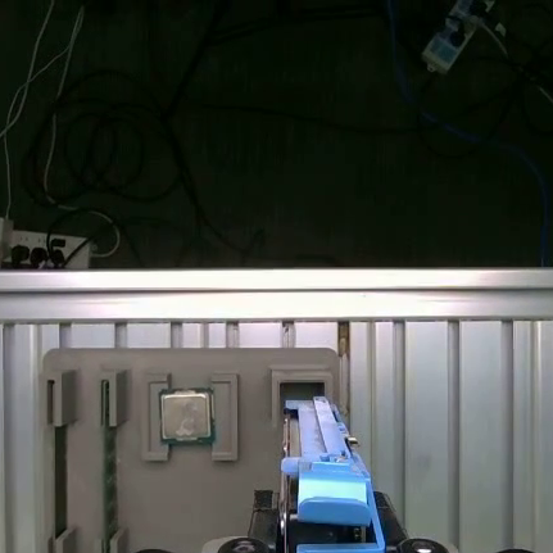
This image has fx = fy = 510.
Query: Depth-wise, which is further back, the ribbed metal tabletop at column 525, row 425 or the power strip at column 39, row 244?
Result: That would be the power strip.
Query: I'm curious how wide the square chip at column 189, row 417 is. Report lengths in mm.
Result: 36 mm
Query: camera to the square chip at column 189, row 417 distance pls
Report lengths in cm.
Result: Somewhere near 34.2 cm.
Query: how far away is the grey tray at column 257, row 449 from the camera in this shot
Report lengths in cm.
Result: 35.4 cm or so.
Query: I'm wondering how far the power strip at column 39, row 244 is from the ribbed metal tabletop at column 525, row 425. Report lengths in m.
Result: Close to 1.124 m.
